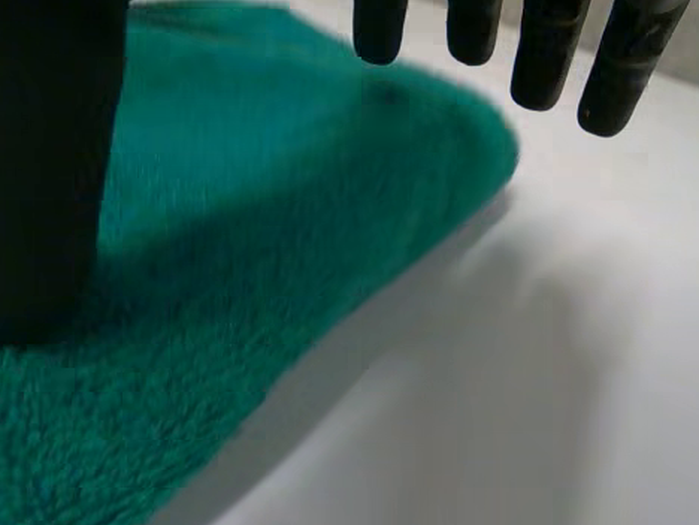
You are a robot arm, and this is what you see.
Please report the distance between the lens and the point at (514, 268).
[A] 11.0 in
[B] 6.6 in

[A]

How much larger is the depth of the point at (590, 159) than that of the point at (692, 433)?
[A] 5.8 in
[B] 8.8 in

[A]

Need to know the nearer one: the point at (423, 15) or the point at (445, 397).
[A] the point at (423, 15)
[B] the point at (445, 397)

[B]

